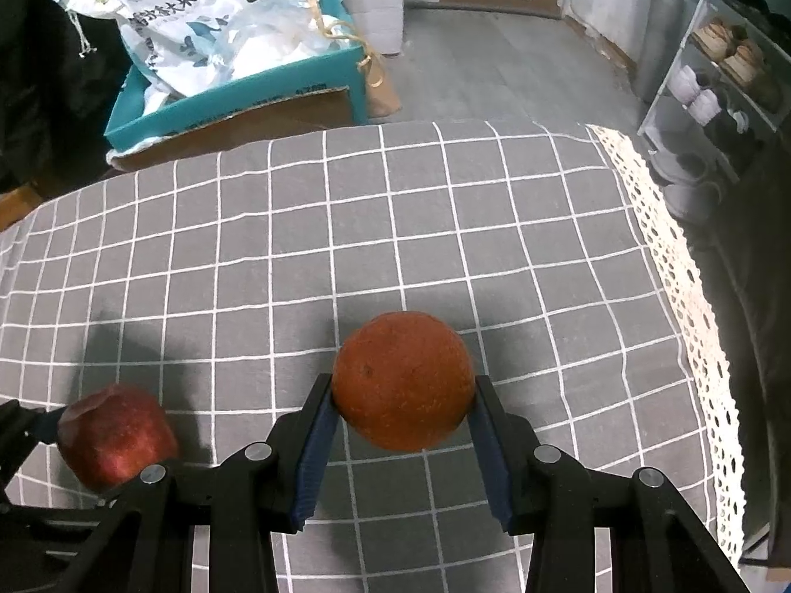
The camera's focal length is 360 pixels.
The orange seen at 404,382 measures 4 centimeters across.
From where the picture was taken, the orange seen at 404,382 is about 9 centimeters away.
